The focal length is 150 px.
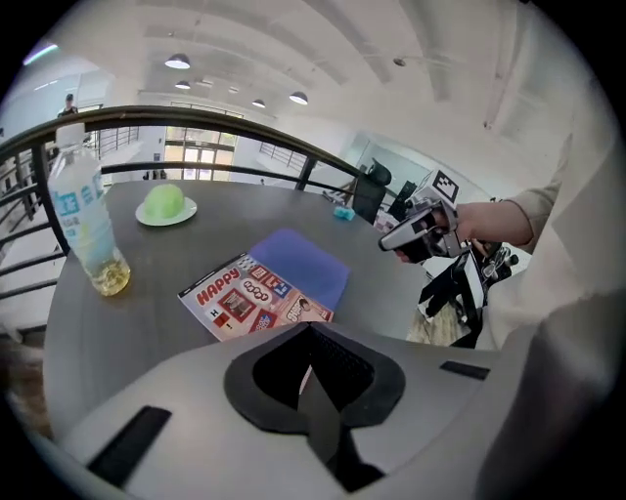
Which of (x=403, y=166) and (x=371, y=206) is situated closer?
(x=371, y=206)

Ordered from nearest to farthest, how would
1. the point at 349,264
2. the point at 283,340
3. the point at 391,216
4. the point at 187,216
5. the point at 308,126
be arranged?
the point at 283,340 → the point at 187,216 → the point at 349,264 → the point at 391,216 → the point at 308,126

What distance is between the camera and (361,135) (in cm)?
378.0

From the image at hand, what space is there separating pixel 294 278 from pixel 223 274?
0.133 meters

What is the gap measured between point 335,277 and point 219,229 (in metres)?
0.298

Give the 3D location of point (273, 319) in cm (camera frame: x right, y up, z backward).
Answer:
(-5.5, -10.6, -20.5)

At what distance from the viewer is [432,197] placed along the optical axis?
0.206 metres

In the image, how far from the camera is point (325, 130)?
4.085 metres

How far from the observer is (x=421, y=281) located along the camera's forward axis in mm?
535

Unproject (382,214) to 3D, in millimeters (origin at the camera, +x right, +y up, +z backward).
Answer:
(829, 398, -1556)

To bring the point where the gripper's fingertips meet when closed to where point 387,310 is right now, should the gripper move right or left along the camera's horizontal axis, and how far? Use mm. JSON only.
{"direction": "right", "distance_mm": 184}

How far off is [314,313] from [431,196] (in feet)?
0.958

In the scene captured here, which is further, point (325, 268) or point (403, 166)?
point (403, 166)

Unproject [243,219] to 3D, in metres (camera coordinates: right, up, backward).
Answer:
(-0.189, 0.085, -0.391)

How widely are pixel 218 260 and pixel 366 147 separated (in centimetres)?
564.6

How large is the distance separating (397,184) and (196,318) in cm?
518.2

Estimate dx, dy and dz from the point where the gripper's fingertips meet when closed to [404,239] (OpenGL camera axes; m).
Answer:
(0.147, 0.069, -0.108)

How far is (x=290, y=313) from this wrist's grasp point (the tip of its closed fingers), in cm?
13.0

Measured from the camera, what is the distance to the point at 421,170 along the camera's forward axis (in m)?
3.357

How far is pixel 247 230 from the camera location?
1.177 ft

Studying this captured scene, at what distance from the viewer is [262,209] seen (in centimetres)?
48.0

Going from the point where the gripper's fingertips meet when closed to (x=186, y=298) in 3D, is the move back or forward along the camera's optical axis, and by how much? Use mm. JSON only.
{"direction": "forward", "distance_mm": 63}

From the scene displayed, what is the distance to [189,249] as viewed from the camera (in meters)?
0.241

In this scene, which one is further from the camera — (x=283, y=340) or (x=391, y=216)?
(x=391, y=216)

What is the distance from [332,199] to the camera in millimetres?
941

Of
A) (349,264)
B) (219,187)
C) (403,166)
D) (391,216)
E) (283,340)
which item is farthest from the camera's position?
(403,166)

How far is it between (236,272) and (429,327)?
99.31 inches
